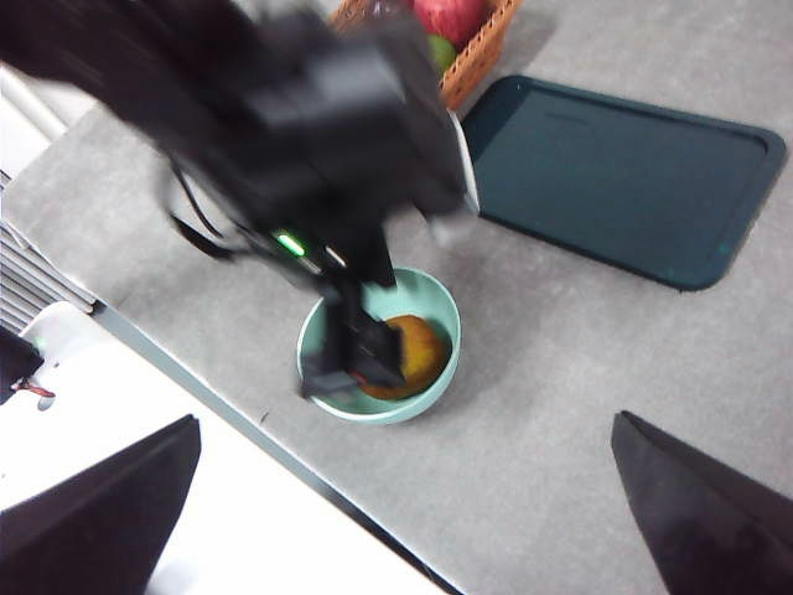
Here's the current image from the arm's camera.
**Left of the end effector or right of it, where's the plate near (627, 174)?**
The answer is right.

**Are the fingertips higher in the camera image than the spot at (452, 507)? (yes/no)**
Yes.

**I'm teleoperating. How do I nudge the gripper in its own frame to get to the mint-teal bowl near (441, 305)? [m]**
Measured from the fingertips in gripper coordinates, the mint-teal bowl near (441, 305) lies 0.025 m right, 0.081 m down and 0.270 m forward.

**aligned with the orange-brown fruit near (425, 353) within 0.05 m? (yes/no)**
No.

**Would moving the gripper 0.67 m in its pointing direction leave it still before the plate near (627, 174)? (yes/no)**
No.

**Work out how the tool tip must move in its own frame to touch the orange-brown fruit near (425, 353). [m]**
Shift 0.013 m right, 0.107 m down and 0.244 m forward.

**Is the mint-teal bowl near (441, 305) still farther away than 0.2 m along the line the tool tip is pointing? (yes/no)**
Yes.

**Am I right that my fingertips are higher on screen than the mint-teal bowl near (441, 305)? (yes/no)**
No.

